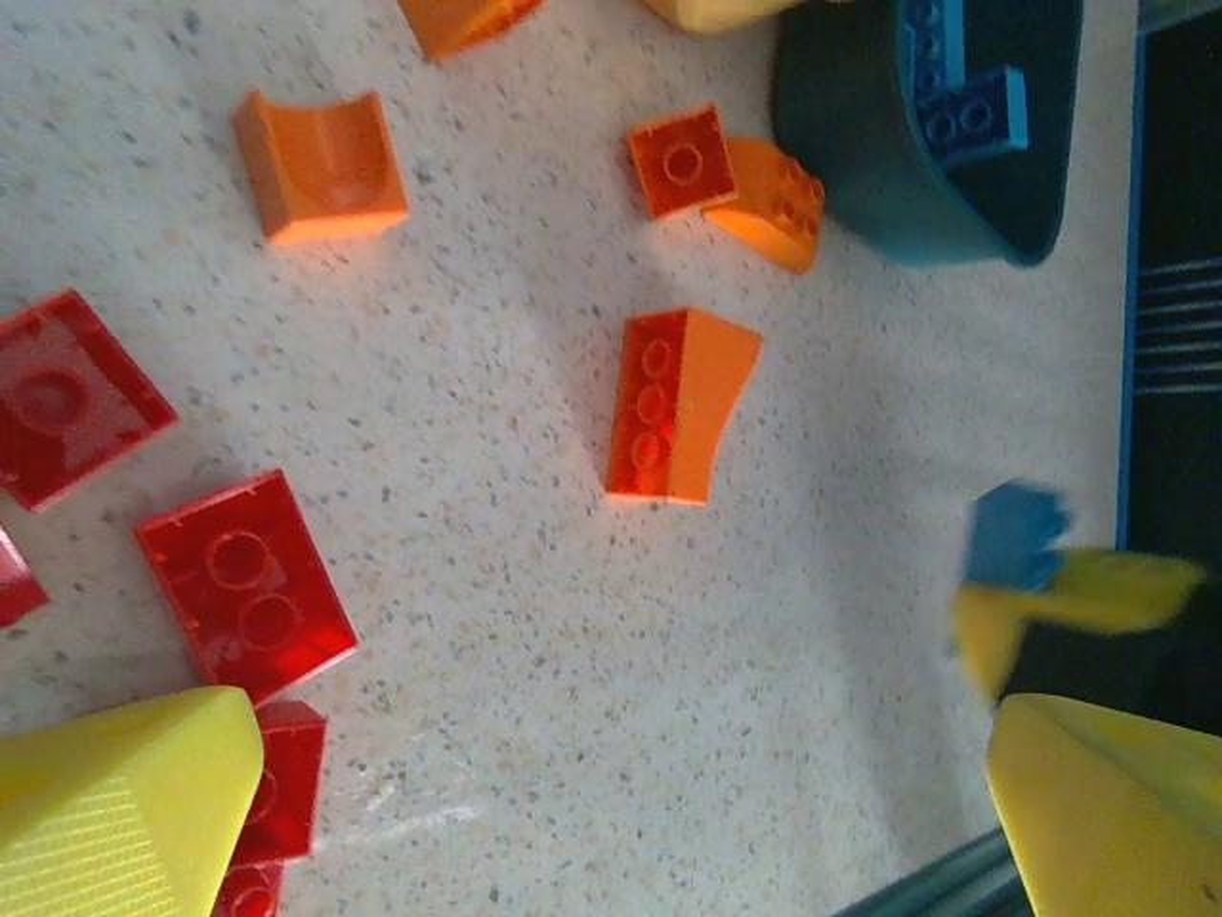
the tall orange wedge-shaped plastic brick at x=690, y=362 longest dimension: 0.063m
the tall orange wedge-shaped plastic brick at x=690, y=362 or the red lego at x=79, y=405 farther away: The tall orange wedge-shaped plastic brick
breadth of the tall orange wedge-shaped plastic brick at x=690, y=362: 0.040m
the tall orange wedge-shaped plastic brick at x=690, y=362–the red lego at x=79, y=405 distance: 0.164m
